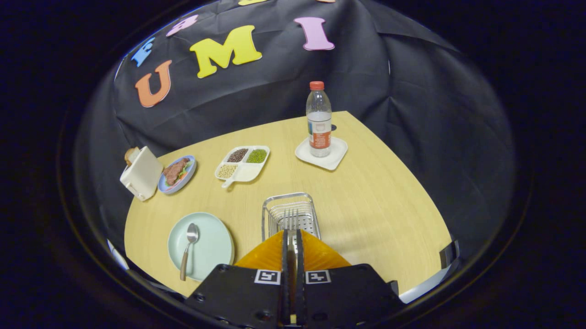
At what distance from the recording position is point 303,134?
0.522m

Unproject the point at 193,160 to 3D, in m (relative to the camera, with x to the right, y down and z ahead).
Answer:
(-0.392, -0.035, 0.459)

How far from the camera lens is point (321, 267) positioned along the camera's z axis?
0.239ft

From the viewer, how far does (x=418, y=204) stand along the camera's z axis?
0.241m

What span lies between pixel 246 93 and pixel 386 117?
86.1 cm

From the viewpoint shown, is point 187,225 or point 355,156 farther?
point 355,156

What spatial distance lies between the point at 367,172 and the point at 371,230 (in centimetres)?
17.7

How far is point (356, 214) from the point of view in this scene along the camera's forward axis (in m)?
0.265

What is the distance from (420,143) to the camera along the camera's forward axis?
0.612 meters

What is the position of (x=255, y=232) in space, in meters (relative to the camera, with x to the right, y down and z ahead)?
(-0.085, 0.151, 0.264)

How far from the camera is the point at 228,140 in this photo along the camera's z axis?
57.9 cm

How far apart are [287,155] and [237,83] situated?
55.4cm

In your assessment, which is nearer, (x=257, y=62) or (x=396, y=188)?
(x=396, y=188)

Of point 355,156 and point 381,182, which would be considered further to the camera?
point 355,156

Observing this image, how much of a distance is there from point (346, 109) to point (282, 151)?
23.03 inches

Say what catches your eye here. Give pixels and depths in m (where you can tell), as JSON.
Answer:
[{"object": "water bottle", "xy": [319, 120]}, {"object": "white toaster", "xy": [141, 173]}, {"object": "wire cutlery holder", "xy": [289, 213]}, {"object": "white square coaster", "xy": [333, 161], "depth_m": 0.389}, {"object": "spoon", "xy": [193, 233], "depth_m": 0.250}, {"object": "pale green plate", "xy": [208, 249], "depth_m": 0.229}]

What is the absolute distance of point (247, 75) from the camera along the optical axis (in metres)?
0.574

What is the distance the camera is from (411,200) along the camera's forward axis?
0.256 meters
